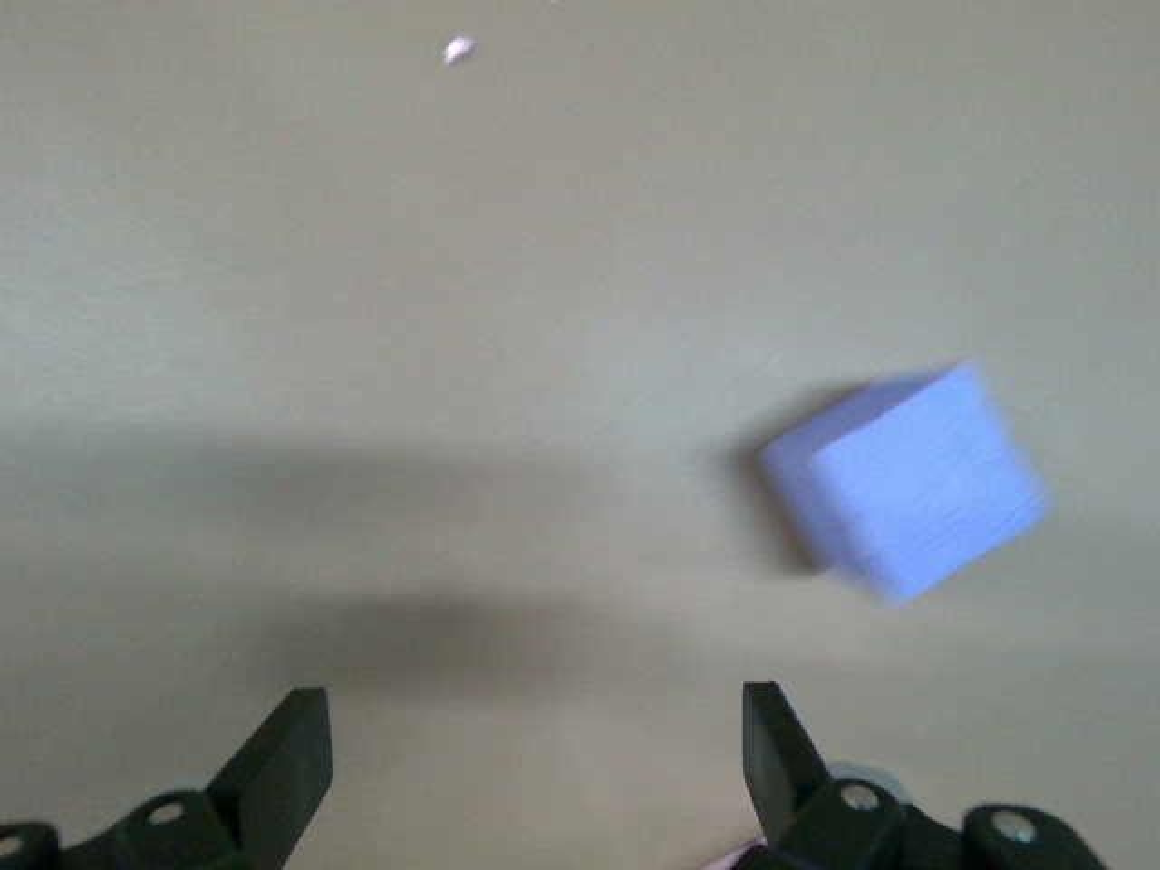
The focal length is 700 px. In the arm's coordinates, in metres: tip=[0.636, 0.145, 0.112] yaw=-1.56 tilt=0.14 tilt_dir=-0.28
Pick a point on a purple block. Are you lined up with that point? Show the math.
Purple block: at (903, 481)
Spot straight below the gripper: (543, 594)
Error right in the picture ≈ 0.119 m
Error up in the picture ≈ 0.045 m
Picture right, in the arm's axes = (cos(yaw), sin(yaw)) = (cos(-1.56), sin(-1.56)) = (0.011, -1.000)
Picture up, in the arm's axes = (-sin(yaw), cos(yaw)) = (1.000, 0.011)
Move = error right × picture right + error up × picture up = 0.119 × (0.011, -1.000) + 0.045 × (1.000, 0.011) = (0.046, -0.119) m
Goal = tip + move = (0.636, 0.145) + (0.046, -0.119) = (0.682, 0.026) m
Distance to move = √(0.046² + (-0.119)²) = 0.128 m
Lined up (within 0.02 m)? 0.128 ≥ 0.02, so no
